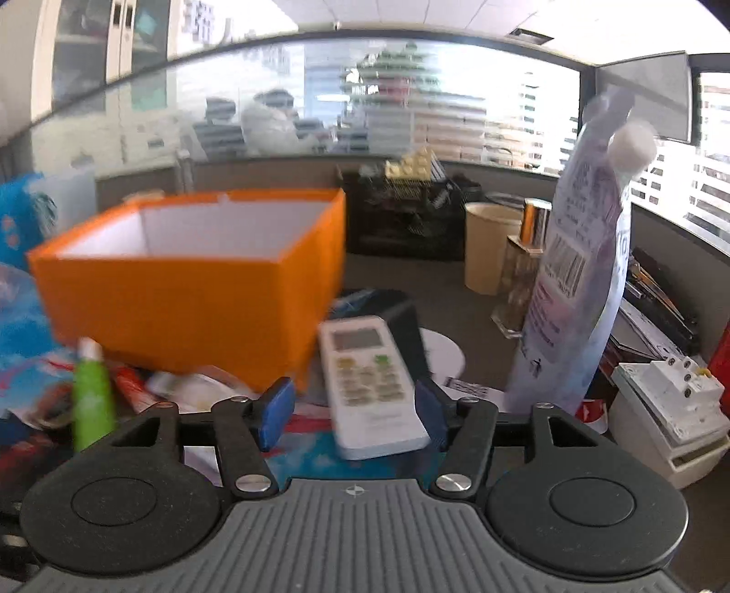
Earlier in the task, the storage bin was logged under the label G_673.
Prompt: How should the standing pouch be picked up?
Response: Grip it gently around its sides so the soft packaging isn't crushed or torn.

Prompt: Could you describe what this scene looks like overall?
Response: It is a cluttered indoor surface with an open-topped box, a light-coloured device with rows of buttons, a standing pouch and many small items. Behind them are windows with blinds and a glass-fronted cabinet, and dark gripper parts fill the bottom of the view.

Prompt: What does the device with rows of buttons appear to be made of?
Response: Its casing appears to be light-coloured plastic.

Prompt: The tall purple-white pouch at pixel column 580, row 273 closer than the point at column 466, row 137? (Y/N)
Response: Y

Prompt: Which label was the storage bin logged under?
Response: The storage bin was logged under the label G_673.

